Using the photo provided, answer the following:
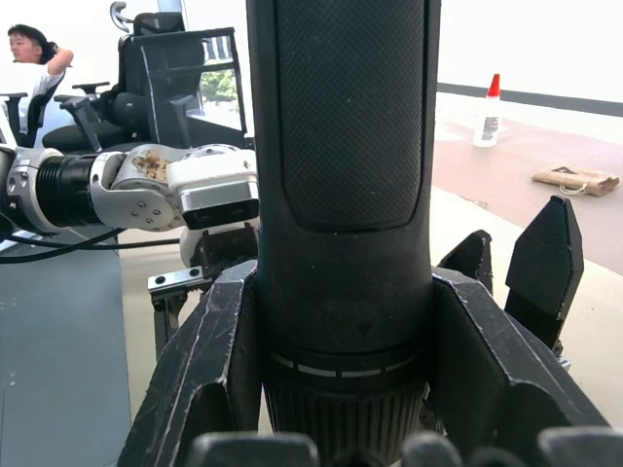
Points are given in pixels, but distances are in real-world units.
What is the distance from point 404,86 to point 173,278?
16.7 centimetres

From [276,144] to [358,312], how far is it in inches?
1.31

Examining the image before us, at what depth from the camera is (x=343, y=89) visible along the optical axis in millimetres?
60

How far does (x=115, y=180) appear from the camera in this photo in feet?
0.889

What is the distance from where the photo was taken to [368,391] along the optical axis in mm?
74

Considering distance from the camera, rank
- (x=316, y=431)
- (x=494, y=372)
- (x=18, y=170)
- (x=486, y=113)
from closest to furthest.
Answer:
(x=494, y=372) < (x=316, y=431) < (x=18, y=170) < (x=486, y=113)

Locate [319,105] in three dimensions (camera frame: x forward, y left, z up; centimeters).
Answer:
(6.1, -0.1, 2.0)

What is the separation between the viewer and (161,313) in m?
0.187

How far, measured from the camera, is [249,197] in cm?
20.0

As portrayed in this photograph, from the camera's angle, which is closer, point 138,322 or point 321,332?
point 321,332

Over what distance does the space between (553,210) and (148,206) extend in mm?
248

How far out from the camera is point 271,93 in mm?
63

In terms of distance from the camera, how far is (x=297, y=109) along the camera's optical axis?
0.062m

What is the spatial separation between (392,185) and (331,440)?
5.5 cm

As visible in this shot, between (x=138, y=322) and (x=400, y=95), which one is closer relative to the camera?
(x=400, y=95)

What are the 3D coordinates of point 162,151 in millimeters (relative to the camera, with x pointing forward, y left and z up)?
(281, 112, 58)

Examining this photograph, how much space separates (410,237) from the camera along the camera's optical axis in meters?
0.069
